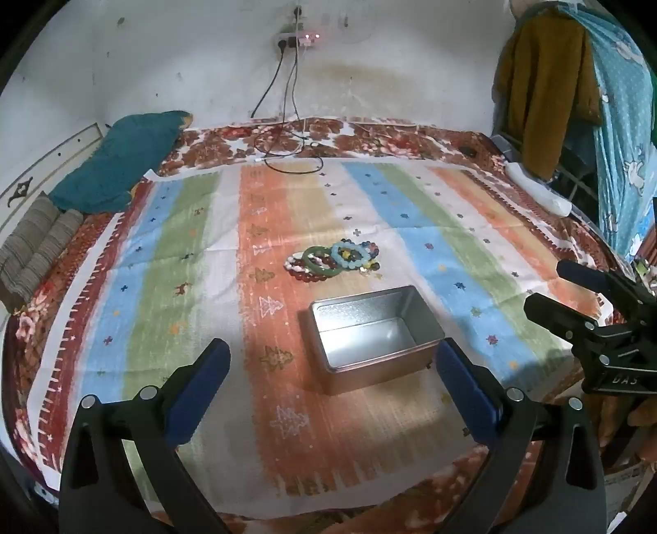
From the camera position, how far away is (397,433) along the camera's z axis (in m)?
0.231

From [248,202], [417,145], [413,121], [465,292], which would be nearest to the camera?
[465,292]

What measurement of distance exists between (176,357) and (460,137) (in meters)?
1.411

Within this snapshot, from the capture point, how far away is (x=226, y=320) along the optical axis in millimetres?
324

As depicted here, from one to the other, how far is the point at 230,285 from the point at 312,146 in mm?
687

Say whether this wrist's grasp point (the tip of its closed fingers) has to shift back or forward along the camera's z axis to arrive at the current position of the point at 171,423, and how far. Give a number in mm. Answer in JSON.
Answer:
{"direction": "back", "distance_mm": 75}

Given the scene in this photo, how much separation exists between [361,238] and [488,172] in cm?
90.6

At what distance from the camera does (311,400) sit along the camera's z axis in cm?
25.8

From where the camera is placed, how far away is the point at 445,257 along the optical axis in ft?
1.555

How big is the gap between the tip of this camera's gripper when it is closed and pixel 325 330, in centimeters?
19.9

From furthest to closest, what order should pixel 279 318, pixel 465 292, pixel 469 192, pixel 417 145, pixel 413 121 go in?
pixel 413 121, pixel 417 145, pixel 469 192, pixel 465 292, pixel 279 318

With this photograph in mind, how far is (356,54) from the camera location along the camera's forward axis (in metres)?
0.784

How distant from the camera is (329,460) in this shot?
0.206 meters

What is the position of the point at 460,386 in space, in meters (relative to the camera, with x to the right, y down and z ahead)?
(0.049, 0.045, 0.082)

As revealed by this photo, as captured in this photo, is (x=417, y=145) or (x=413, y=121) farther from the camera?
(x=413, y=121)

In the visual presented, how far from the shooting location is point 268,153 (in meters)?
0.779

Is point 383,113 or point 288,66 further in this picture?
point 383,113

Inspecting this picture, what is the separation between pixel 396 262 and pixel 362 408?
10.67 inches

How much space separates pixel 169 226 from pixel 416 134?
1076mm

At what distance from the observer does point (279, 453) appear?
20.6 cm

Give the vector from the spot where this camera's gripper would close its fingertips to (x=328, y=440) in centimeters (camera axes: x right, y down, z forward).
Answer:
(-0.4, 14.5, 9.4)

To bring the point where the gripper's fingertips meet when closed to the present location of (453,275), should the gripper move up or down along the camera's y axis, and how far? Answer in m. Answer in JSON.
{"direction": "up", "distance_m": 0.026}

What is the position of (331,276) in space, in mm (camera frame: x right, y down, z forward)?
(-3, 9, 411)

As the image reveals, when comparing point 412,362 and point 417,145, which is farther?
point 417,145

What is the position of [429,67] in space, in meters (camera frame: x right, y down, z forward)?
(0.465, -0.973, 0.852)

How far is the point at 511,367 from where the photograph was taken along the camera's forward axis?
0.957 ft

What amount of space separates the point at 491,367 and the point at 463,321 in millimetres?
89
